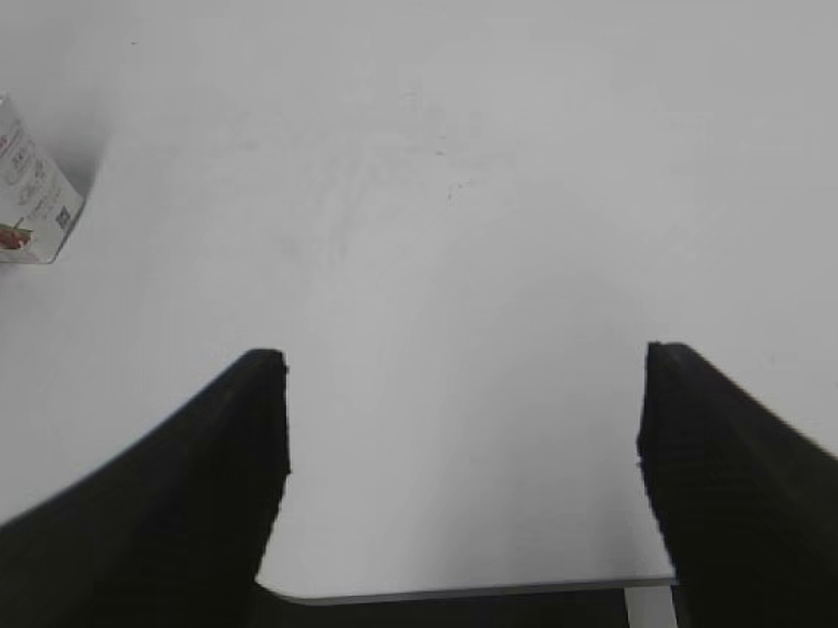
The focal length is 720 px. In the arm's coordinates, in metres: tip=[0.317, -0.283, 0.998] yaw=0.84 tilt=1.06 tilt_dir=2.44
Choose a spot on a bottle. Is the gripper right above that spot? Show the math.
Bottle: at (31, 194)
Where the gripper would land: (487, 626)
Error right in the picture ≈ -0.251 m
Error up in the picture ≈ 0.221 m
Picture right, in the arm's axes = (cos(yaw), sin(yaw)) = (cos(0.84), sin(0.84)) = (0.667, 0.745)
Picture up, in the arm's axes = (-sin(yaw), cos(yaw)) = (-0.745, 0.667)
Move = error right * picture right + error up * picture up = -0.251 * (0.667, 0.745) + 0.221 * (-0.745, 0.667) = (-0.332, -0.040) m
New position = tip + move = (0.317, -0.283) + (-0.332, -0.040) = (-0.015, -0.323) m
Distance to move = sqrt((-0.332)^2 + (-0.040)^2) = 0.334 m
Lined up (within 0.02 m)? 0.334 >= 0.02, so no
